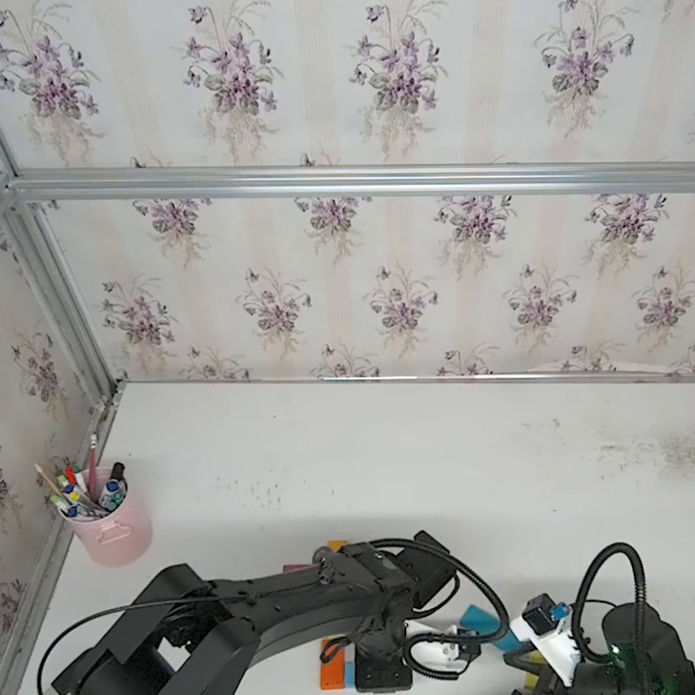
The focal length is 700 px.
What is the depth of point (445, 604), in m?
0.790
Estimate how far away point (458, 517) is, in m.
1.053
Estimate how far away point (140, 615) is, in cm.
49.9
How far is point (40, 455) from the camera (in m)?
1.096
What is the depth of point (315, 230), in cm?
106.8
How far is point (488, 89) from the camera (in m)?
0.918
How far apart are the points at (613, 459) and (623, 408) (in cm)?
15.0
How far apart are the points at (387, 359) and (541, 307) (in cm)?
28.4
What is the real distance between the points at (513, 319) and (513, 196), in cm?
22.4
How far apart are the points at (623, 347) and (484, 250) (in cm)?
33.1
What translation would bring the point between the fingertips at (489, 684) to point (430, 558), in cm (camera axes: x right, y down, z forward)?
-7.0, -16.0, -7.9
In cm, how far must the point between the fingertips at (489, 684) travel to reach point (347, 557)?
26.6
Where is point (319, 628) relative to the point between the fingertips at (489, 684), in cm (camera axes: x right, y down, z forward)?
-16.6, -12.1, -21.5
